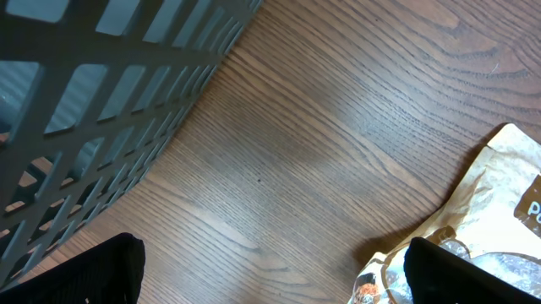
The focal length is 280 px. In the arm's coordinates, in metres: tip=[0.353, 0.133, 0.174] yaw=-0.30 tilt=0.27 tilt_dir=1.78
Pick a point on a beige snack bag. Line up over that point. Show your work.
Beige snack bag: pixel (483, 226)
Going straight down, the gripper lands at: (295, 146)
Error right in the picture ≈ 0.164 m
Error up in the picture ≈ -0.058 m
Picture right, in the arm's axes = (cos(yaw), sin(yaw)) = (cos(-0.30), sin(-0.30)) = (0.955, -0.296)
Picture up, in the arm's axes = (-sin(yaw), cos(yaw)) = (0.296, 0.955)
Move = error right × picture right + error up × picture up = 0.164 × (0.955, -0.296) + (-0.058) × (0.296, 0.955) = (0.139, -0.104) m
New position = tip + move = (0.353, 0.133) + (0.139, -0.104) = (0.492, 0.029) m
Length of the move = √(0.139² + (-0.104)²) = 0.174 m
Lined up before moving (within 0.02 m)? 0.174 ≥ 0.02, so no
